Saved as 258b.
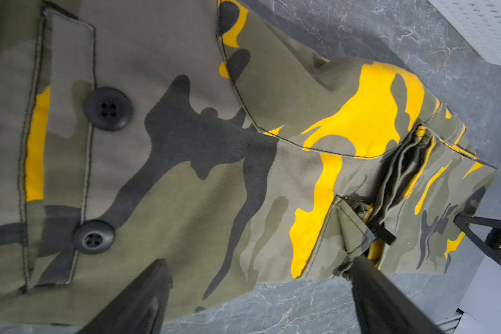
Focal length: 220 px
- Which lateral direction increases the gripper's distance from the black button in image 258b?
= right
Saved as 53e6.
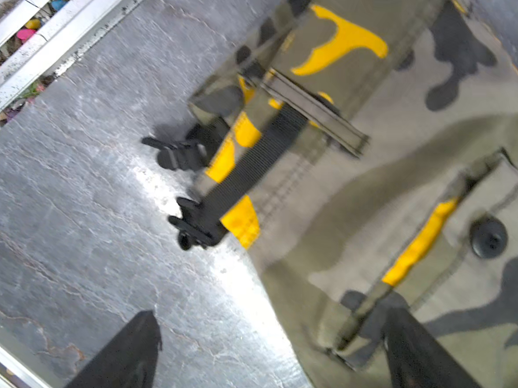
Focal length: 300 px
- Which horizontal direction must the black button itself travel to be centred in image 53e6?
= left
